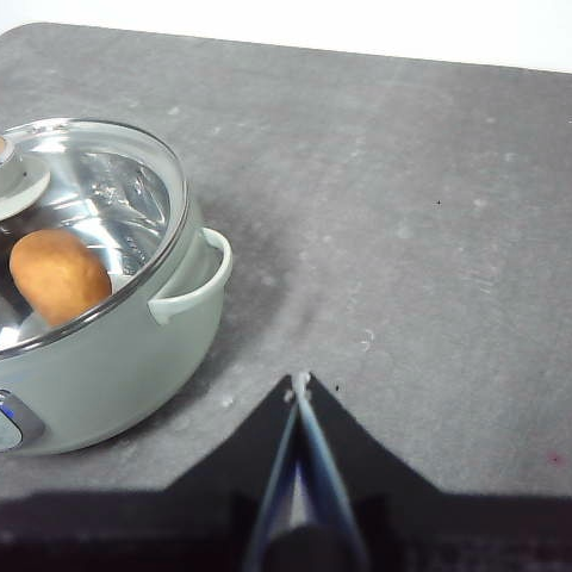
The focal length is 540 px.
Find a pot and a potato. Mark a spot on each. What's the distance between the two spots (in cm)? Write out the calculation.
Pot: at (1, 381), depth ≈ 30.7 cm
Potato: at (60, 277), depth ≈ 38.2 cm
Difference in the image plane ≈ 6.1 cm
Depth difference = 38.2 - 30.7 = 7.5 cm
Distance = √(difference in the image plane² + depth difference²) = √(6.1² + 7.5²) = 9.7 cm
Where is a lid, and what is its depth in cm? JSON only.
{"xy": [105, 181], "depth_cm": 45.0}
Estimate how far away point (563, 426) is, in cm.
38.4
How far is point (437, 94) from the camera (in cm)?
68.2
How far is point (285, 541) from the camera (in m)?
0.108
